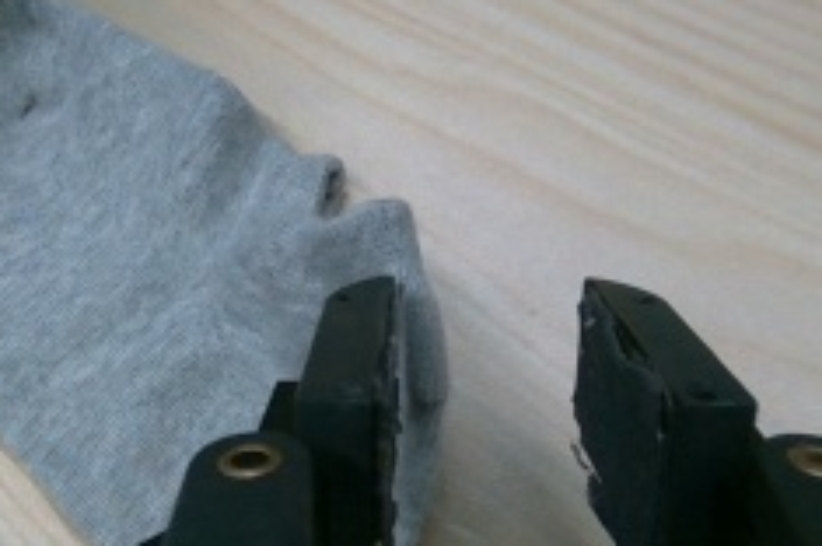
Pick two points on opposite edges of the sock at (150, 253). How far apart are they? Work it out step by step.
True size ≈ 8.1 cm
Edge pixels: (14, 452), (250, 108)
Apparent size = √((250 − 14)² + (452 − 108)²) = 417 px
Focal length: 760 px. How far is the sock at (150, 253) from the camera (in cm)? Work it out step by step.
Distance from the camera = focal length × true size / apparent size = 760 × 8.1 / 417 = 14.8 cm
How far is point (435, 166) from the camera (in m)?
0.157
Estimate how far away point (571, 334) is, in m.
0.136
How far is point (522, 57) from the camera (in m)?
0.169
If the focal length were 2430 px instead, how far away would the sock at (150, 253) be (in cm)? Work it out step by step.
Distance from the camera = focal length × true size / apparent size = 2430 × 8.1 / 417 = 47.2 cm
